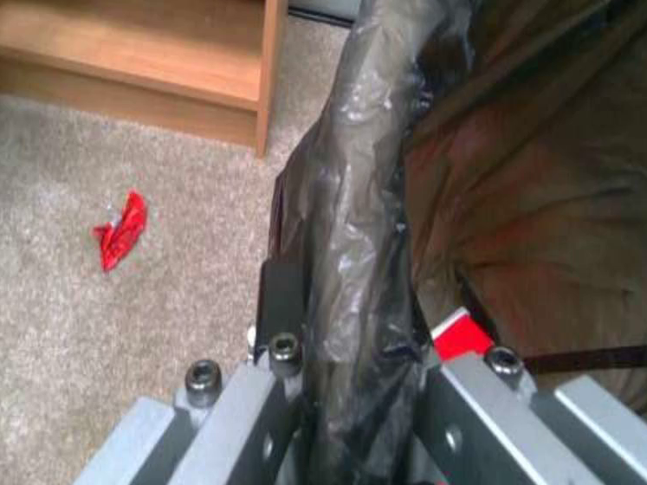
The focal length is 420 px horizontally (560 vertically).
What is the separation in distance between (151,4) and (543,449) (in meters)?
0.669

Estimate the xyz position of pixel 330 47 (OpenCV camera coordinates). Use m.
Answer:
(0.011, -0.260, 0.758)

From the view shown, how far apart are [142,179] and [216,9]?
0.783ft

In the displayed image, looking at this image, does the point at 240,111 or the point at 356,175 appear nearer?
the point at 356,175

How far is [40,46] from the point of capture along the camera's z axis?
1.681 feet

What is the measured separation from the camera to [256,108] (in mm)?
542

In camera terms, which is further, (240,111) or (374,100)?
(240,111)

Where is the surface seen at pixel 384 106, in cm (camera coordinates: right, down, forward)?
(1.5, -2.6, 10.9)

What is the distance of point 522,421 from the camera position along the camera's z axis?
0.082 meters

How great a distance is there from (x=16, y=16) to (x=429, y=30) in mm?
627

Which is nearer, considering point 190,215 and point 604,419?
point 604,419

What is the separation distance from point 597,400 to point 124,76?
56.6 centimetres

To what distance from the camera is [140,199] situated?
496 millimetres

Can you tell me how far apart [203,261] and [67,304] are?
0.148 metres

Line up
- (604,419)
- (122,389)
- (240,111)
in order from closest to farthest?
(604,419)
(122,389)
(240,111)

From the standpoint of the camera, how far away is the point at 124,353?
1.373 feet

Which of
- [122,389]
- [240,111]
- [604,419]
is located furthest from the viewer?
[240,111]

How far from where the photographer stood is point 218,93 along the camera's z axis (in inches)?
21.10

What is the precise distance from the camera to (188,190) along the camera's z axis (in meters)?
0.533

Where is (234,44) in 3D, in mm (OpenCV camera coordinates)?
(-128, -212, 596)

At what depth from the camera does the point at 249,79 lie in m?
0.560

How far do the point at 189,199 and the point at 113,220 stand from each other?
0.299ft

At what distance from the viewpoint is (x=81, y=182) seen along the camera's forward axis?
1.677 feet
